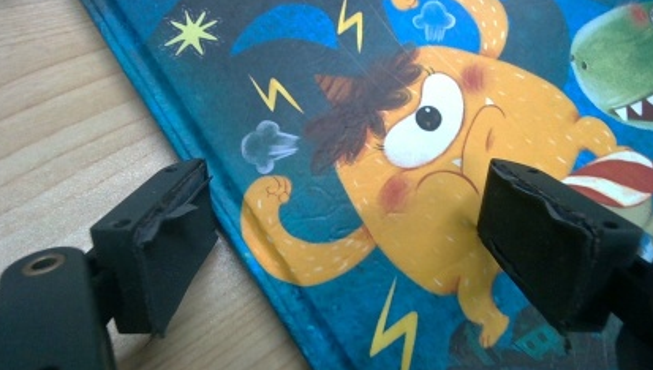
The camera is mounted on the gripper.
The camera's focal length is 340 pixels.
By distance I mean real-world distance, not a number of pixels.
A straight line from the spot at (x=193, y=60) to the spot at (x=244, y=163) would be 0.043 metres long.
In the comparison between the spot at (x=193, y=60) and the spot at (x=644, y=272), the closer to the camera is the spot at (x=644, y=272).
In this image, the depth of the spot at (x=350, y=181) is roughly 0.117 metres.
